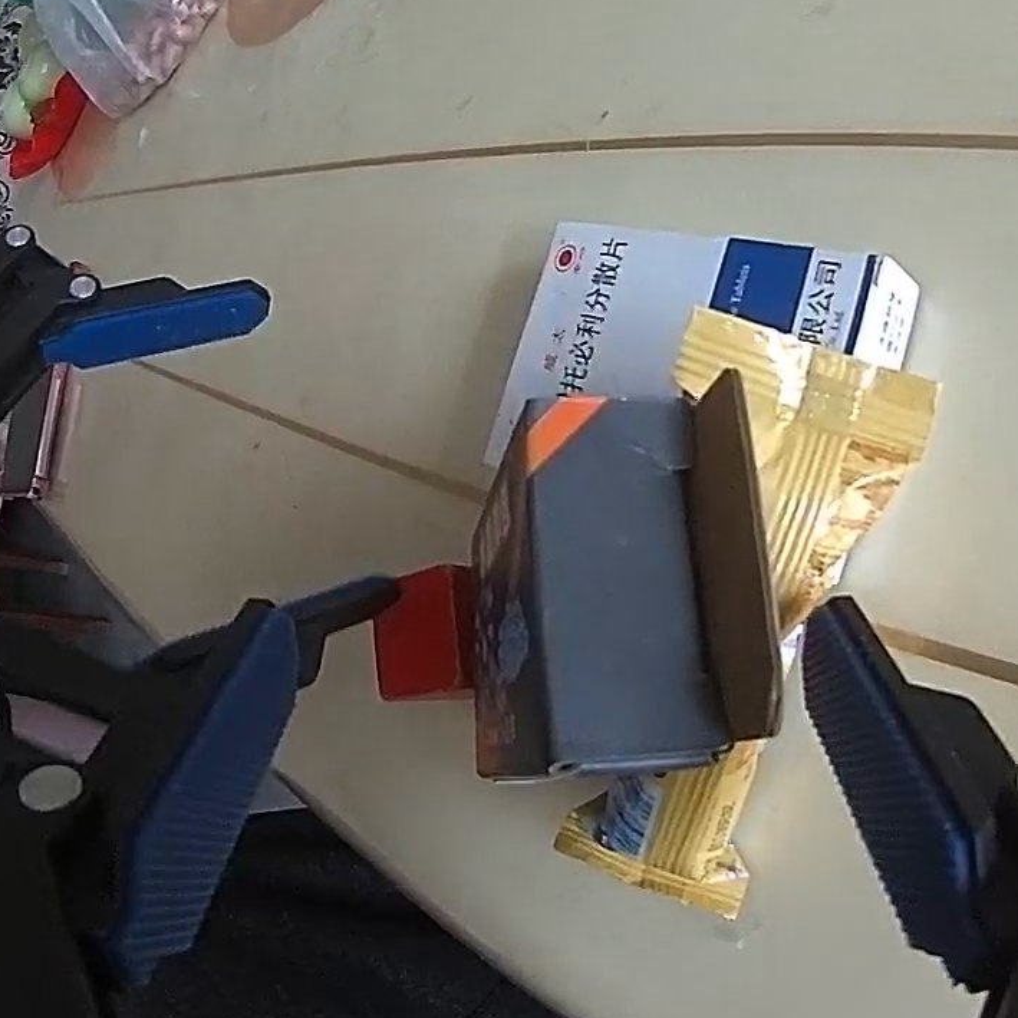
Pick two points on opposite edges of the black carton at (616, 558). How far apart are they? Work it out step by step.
Actual span ≈ 4.9 cm
Edge pixels: (605, 400), (633, 771)
Span in the image = sqrt((633 - 605)^2 + (771 - 400)^2) = 372 px
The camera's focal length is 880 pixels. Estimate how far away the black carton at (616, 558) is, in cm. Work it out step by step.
Distance = focal length * actual span / span in the image = 880 * 4.9 / 372 = 11.6 cm
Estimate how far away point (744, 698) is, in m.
0.100
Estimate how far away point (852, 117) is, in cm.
18.1
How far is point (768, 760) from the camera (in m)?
0.161
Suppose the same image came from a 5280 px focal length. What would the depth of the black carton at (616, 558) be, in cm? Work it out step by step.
Distance = focal length * actual span / span in the image = 5280 * 4.9 / 372 = 69.5 cm
